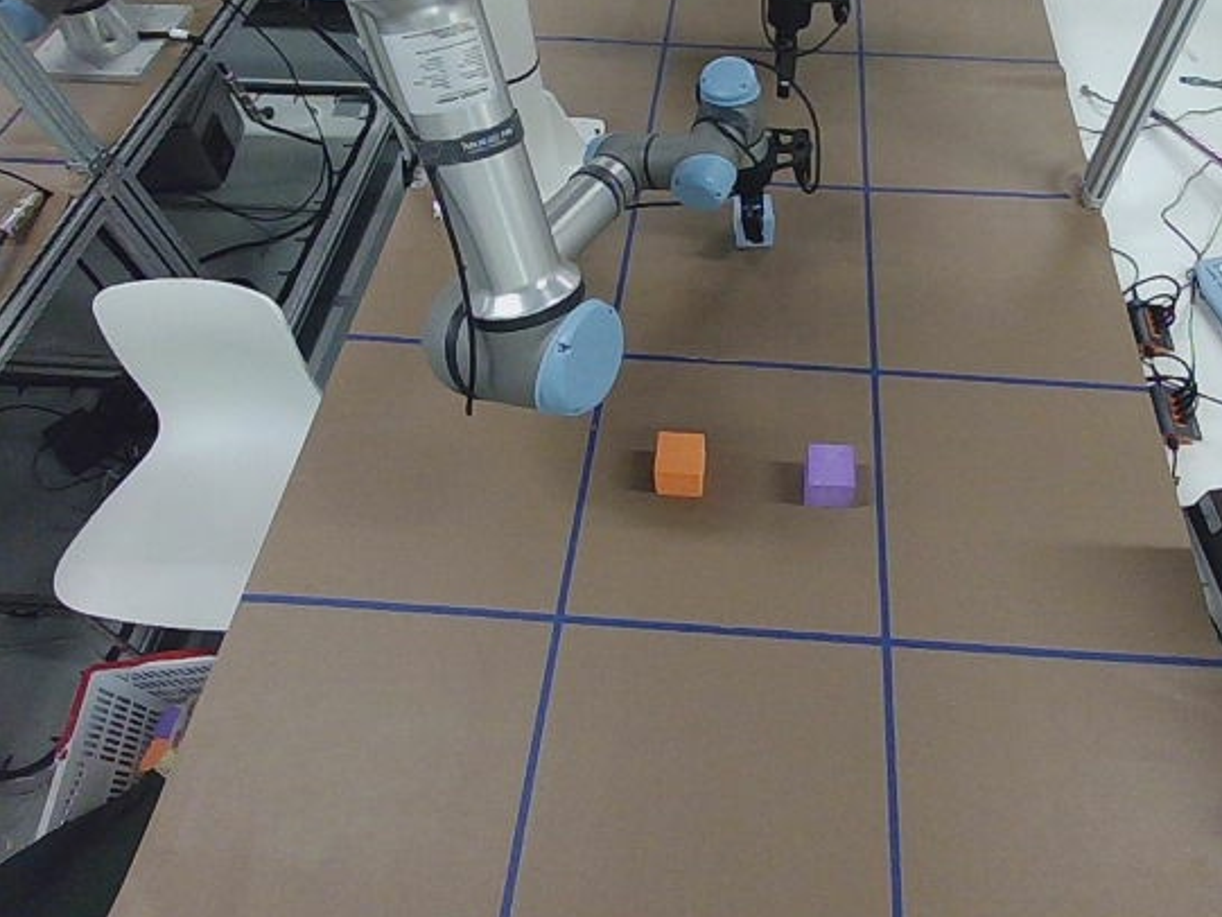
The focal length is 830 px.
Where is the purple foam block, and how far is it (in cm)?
(832, 466), 107.1 cm
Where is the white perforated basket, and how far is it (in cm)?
(118, 705), 163.1 cm
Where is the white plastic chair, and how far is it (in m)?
(227, 371), 1.535 m
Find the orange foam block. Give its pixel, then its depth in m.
(681, 459), 1.071 m
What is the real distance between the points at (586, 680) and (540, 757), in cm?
9.4
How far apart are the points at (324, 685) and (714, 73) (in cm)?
88.5
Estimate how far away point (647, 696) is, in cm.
96.3
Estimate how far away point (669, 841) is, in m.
0.882
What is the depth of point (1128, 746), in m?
0.937
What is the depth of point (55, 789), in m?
1.487
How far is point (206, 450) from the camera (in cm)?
161.7
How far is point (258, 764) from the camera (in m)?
0.924
